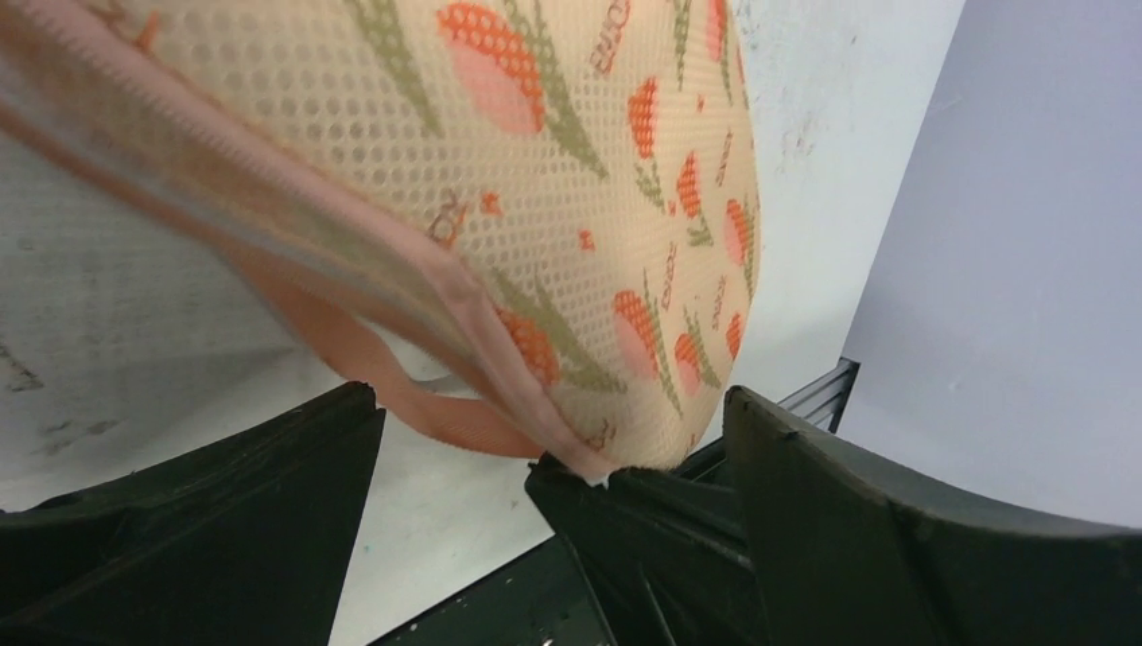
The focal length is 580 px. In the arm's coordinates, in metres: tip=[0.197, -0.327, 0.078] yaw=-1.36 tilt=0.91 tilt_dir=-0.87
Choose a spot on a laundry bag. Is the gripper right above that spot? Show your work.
Laundry bag: pixel (462, 171)
Where the gripper would land: (547, 396)
Error right in the picture ≈ -0.020 m
Error up in the picture ≈ 0.060 m
Picture right, in the arm's axes = (cos(yaw), sin(yaw)) = (cos(-1.36), sin(-1.36)) = (0.209, -0.978)
Picture up, in the arm's axes = (-sin(yaw), cos(yaw)) = (0.978, 0.209)
Move = error right · picture right + error up · picture up = -0.020 · (0.209, -0.978) + 0.060 · (0.978, 0.209) = (0.054, 0.032) m
Goal = tip + move = (0.197, -0.327) + (0.054, 0.032) = (0.251, -0.295) m
Length of the move = √(0.054² + 0.032²) = 0.063 m
Lined up (within 0.02 m)? 0.063 ≥ 0.02, so no
